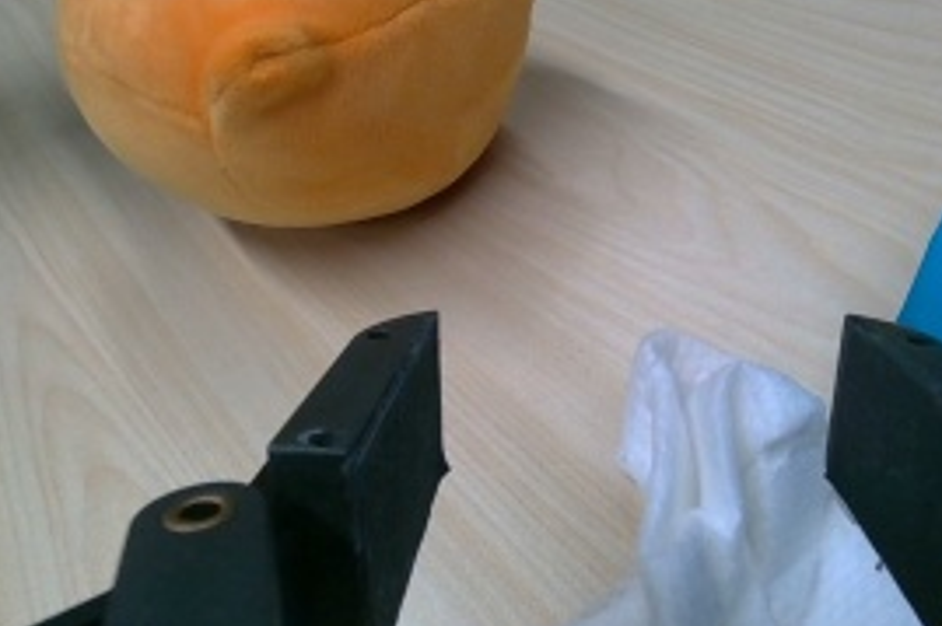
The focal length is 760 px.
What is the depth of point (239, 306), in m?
0.239
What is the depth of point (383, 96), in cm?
19.3
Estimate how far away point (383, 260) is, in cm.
23.9
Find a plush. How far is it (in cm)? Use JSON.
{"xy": [292, 22], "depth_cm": 17.6}
